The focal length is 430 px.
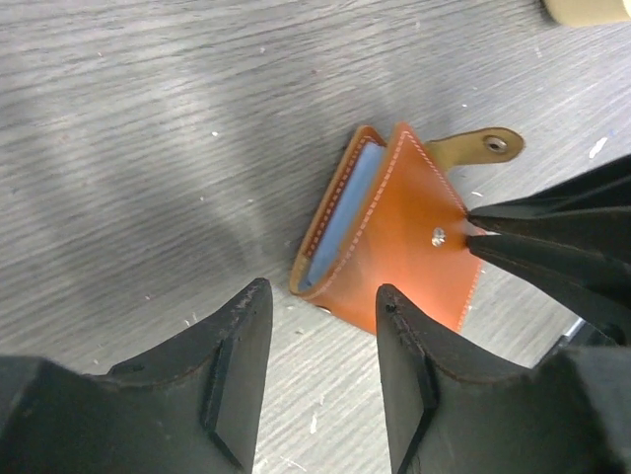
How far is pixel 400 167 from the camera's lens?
6.36 inches

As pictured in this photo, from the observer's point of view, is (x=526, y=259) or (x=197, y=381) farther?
(x=526, y=259)

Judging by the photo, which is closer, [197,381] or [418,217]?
[197,381]

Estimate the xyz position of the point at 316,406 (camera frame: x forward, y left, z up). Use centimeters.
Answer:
(19.2, -0.1, -7.6)

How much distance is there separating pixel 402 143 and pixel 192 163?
76mm

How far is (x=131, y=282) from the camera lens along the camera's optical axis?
13.1cm

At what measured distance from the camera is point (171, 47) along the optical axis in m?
0.125

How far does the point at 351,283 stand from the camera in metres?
0.160

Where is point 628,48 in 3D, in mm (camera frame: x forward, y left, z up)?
(328, -249, 149)

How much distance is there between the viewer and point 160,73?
0.124 meters

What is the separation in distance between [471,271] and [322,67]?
0.123 m

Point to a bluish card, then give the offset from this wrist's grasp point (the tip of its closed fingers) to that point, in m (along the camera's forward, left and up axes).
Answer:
[337, 211], offset (0.014, -0.006, 0.028)

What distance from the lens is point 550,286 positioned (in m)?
0.168

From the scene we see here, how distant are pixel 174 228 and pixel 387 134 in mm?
100

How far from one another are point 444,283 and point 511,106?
0.118m

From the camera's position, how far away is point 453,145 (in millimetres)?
186

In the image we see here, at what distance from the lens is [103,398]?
0.044m

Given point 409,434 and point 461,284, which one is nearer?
point 409,434
